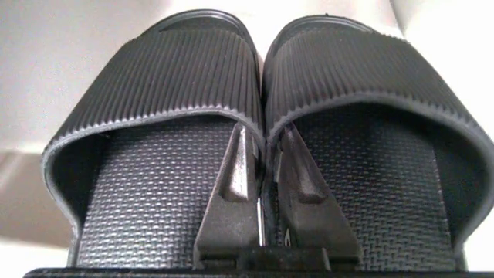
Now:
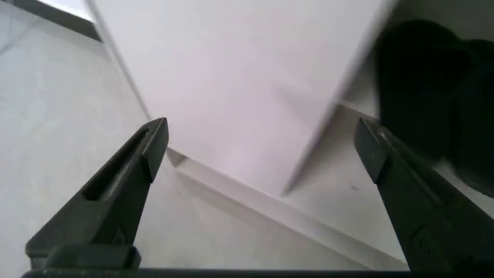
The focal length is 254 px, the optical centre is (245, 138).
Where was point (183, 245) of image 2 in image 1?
out of view
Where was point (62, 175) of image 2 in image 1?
out of view
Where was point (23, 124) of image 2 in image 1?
out of view
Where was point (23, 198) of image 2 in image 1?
out of view
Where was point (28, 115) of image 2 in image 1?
out of view
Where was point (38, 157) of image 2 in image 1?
out of view
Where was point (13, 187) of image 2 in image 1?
out of view
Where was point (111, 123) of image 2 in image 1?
out of view
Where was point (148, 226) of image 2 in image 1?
out of view
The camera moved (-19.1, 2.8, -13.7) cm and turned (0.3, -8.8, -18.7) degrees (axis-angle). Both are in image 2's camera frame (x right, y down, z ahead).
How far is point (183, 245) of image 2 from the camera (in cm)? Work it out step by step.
In image 1: out of view, so can't triangulate
Depth ≈ 49.7 cm
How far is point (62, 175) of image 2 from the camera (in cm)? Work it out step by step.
In image 1: out of view, so can't triangulate
Depth ≈ 56.2 cm
